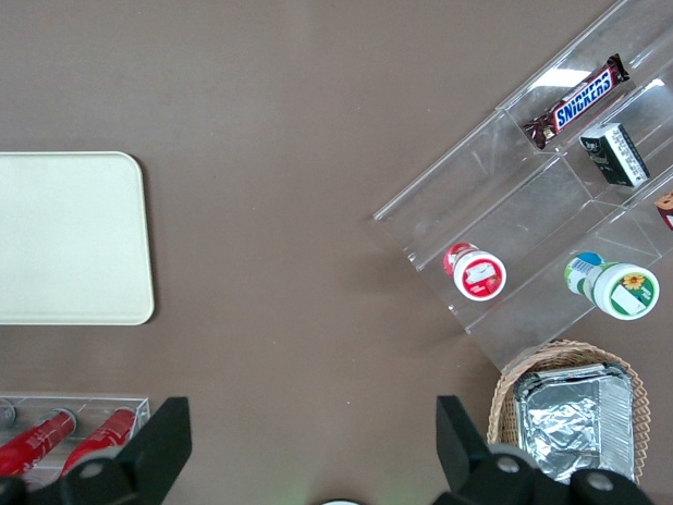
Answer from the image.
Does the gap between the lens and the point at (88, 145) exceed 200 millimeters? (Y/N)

Y

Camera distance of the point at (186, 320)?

645 millimeters

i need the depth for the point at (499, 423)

585 millimeters

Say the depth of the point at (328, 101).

572 millimeters

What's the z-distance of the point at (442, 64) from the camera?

555 millimeters

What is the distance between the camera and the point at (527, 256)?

600 millimeters

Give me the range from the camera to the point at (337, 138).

581 millimeters

